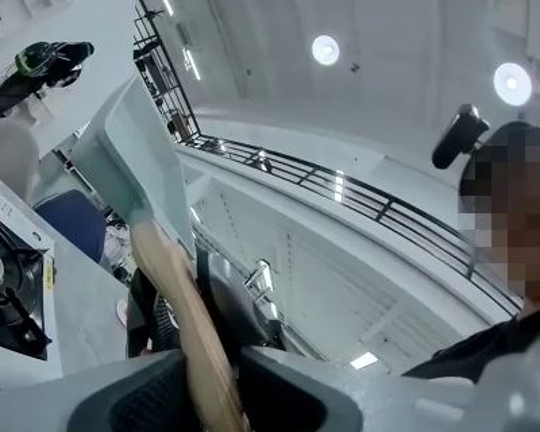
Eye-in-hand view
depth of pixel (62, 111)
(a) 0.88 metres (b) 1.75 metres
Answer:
b
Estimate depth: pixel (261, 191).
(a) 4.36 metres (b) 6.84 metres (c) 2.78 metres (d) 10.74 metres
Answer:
c
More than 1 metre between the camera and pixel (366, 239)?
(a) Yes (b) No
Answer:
a
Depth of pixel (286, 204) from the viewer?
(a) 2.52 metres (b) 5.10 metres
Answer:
a
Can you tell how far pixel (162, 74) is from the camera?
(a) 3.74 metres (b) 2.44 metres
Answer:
a
